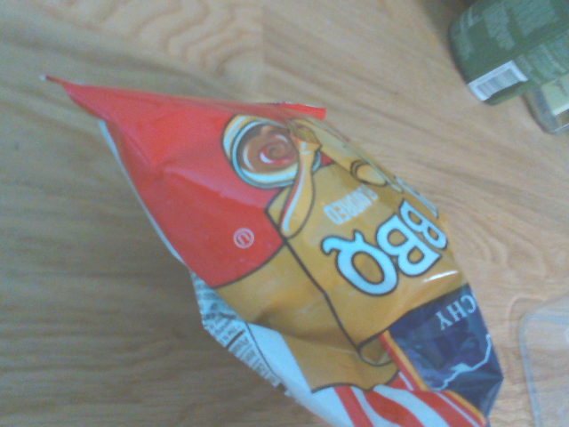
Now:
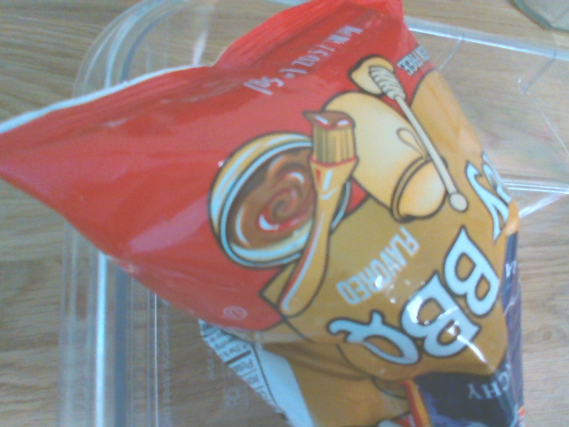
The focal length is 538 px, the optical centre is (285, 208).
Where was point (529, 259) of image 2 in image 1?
out of view
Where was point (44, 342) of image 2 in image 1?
[509, 397]
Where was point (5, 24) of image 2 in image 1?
[448, 180]
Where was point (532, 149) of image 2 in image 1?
out of view
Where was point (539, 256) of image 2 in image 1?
out of view
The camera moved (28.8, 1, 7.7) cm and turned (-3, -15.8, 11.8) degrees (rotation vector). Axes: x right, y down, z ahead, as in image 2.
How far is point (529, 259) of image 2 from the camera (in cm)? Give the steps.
Match in image 1: out of view, so can't triangulate
Depth ≈ 25.7 cm
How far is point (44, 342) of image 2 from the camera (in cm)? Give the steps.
Match in image 1: (509, 397)
Lens distortion: small
Corrected for the turn = (509, 397) rotated by (3, 15.8, -11.8) degrees = (745, 323)
Shift in x = 745 - 44 = 701 px
Pixels from centre = 745 - 285 = 460 px
Depth = (focal length × move right - pixels from centre × move ahead) / shift = (538 × 28.8 - 460 × 7.7) / 701 = (15494.4 - 3542) / 701 = 11952.4 / 701 = 17.1 cm
